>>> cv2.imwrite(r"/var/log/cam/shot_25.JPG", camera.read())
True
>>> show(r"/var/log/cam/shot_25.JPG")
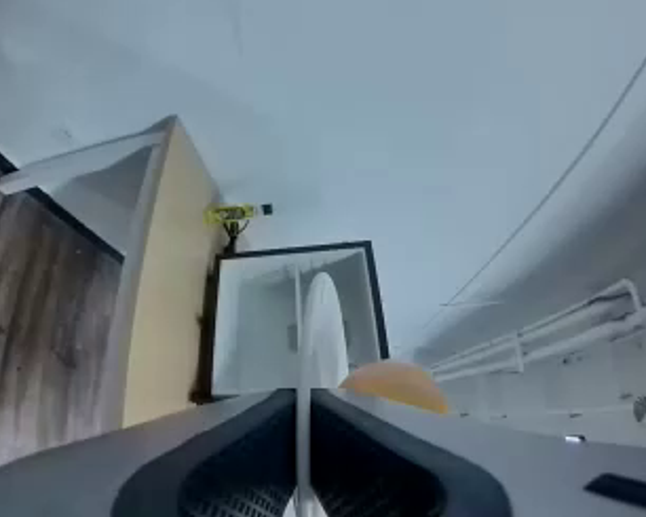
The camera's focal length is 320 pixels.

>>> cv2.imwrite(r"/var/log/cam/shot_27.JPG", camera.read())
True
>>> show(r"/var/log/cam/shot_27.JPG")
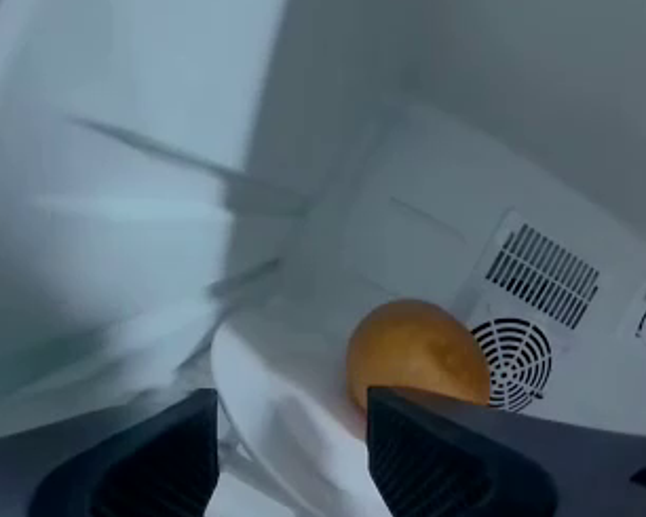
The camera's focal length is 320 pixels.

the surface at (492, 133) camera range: 7.6 inches.
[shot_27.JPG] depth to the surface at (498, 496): 1.9 inches.
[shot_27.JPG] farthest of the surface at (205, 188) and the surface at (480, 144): The surface at (480, 144).
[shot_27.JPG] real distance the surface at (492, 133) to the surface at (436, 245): 3.3 inches.
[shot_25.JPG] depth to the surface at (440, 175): 41.8 inches.
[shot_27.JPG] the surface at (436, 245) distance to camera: 8.3 inches.
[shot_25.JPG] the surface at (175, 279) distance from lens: 26.6 inches.
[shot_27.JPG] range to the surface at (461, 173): 8.0 inches.
